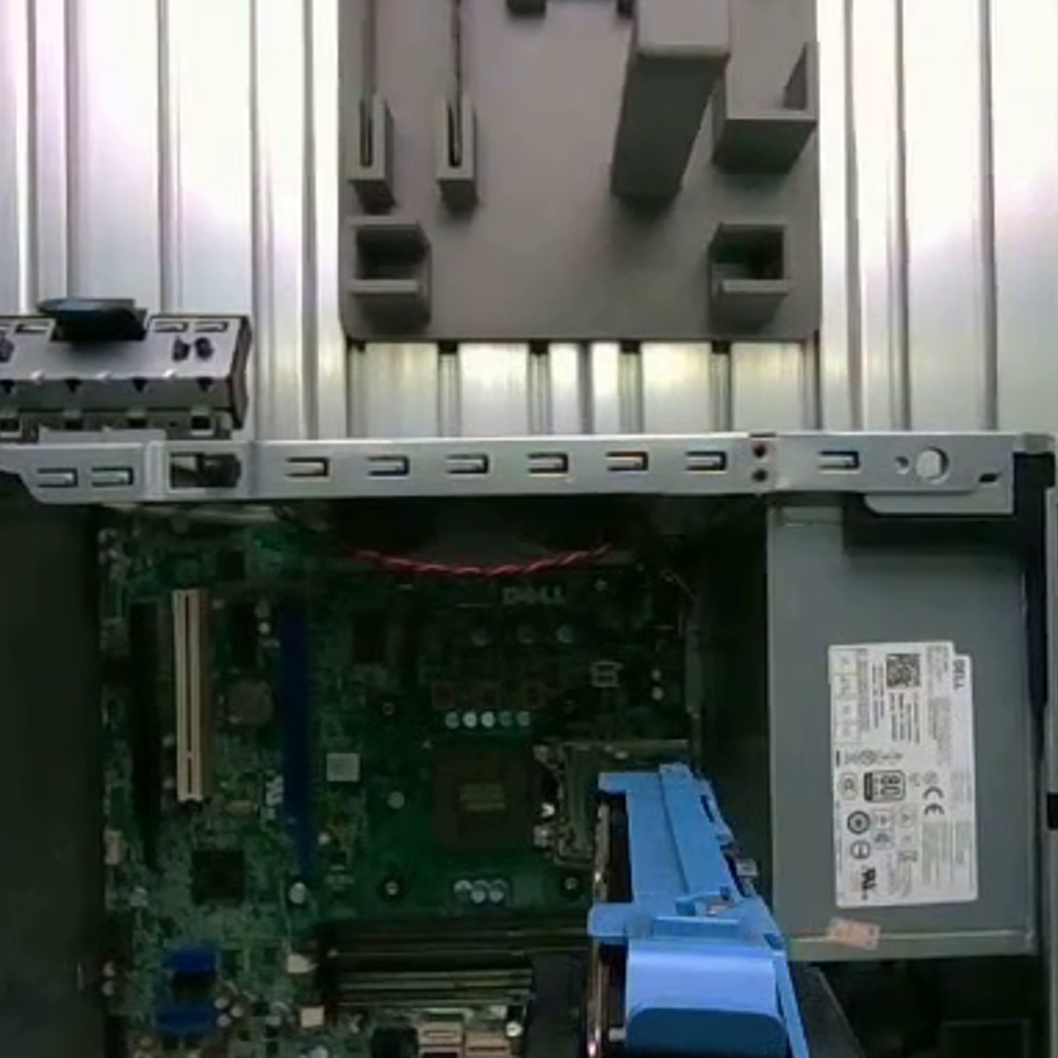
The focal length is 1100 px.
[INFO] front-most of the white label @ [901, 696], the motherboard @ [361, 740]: the white label
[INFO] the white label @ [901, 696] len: 7.7 cm
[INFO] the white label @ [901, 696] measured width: 4.2 cm
